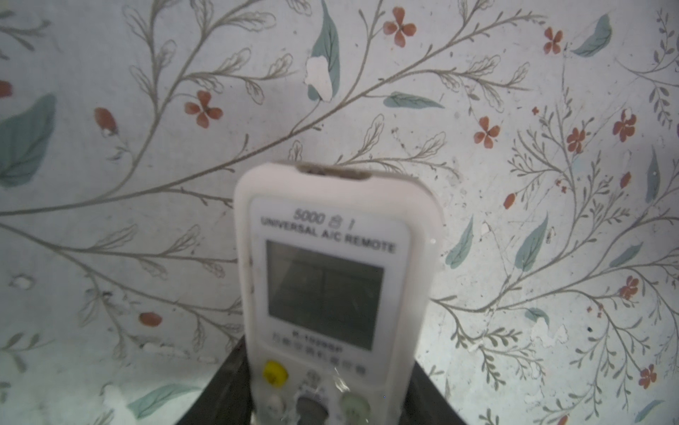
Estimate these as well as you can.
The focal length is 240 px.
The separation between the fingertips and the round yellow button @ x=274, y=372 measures 3.2 cm.
